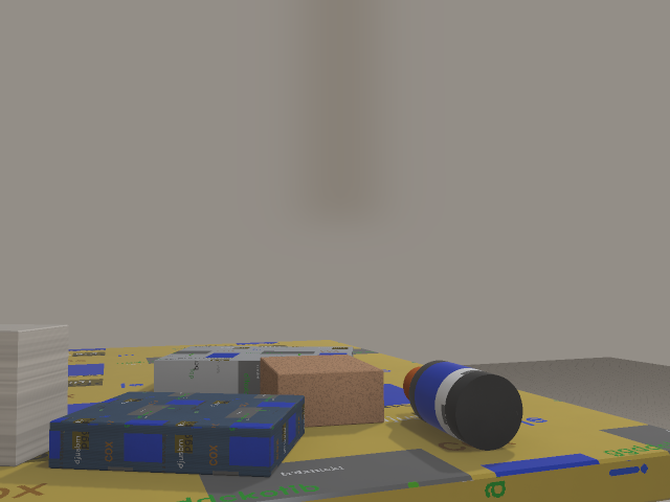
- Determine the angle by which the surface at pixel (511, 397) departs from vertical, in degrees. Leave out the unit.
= 0
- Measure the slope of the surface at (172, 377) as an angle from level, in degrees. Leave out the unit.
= 90
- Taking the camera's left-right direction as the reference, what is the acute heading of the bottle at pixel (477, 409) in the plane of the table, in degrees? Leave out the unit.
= 74
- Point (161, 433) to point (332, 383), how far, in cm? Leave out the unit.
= 14.8
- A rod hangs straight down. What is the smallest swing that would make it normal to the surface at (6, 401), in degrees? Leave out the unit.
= 90
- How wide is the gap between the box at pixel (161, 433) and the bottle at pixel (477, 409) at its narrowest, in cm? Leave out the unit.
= 7.8
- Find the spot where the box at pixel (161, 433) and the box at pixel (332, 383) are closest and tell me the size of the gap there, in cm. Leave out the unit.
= 1.2
